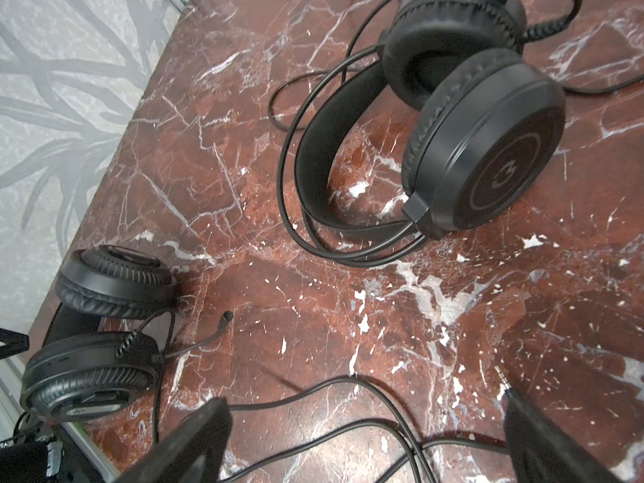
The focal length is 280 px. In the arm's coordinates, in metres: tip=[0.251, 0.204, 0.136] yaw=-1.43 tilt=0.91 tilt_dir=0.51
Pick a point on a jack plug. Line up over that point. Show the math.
Jack plug: at (502, 374)
Spot straight below the gripper: (434, 385)
Error right in the image ≈ 0.046 m
Error up in the image ≈ 0.007 m
Image right, in the arm's axes = (cos(yaw), sin(yaw)) = (cos(-1.43), sin(-1.43)) = (0.140, -0.990)
Image up, in the arm's axes = (-sin(yaw), cos(yaw)) = (0.990, 0.140)
Move = error right × image right + error up × image up = 0.046 × (0.140, -0.990) + 0.007 × (0.990, 0.140) = (0.013, -0.045) m
Goal = tip + move = (0.251, 0.204) + (0.013, -0.045) = (0.264, 0.159) m
Distance to move = √(0.013² + (-0.045)²) = 0.047 m
Lined up before the move (within 0.02 m)? 0.047 ≥ 0.02, so no
